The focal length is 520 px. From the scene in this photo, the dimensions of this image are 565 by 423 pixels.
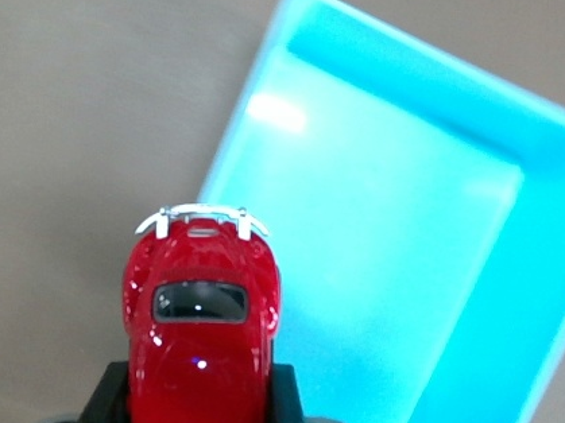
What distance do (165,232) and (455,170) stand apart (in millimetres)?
322

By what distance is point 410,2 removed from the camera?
397mm

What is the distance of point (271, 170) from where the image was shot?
1.287 feet

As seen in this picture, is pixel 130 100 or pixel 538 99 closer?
pixel 130 100

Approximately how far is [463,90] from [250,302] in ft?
0.852

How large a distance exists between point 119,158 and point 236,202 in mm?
92

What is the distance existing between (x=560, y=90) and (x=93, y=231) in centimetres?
37.6

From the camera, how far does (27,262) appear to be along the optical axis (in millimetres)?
366

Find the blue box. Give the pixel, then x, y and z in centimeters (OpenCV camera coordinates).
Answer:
(560, 323), at (17.6, 7.2, 34.6)

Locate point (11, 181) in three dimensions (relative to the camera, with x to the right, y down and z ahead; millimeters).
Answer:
(-194, -22, 358)

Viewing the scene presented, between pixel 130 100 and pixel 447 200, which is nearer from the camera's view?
pixel 130 100

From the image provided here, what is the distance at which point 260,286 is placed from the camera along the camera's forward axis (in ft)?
0.458

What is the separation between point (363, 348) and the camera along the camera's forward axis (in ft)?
1.384

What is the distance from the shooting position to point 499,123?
36.7cm

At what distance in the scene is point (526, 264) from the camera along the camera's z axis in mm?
391

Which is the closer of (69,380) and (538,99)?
(69,380)

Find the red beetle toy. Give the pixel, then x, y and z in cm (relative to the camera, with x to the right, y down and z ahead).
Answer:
[201,379], at (-2.0, 4.0, 12.4)

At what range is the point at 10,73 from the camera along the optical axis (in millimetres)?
349

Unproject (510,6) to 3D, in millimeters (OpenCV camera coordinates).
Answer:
(174, -158, 411)
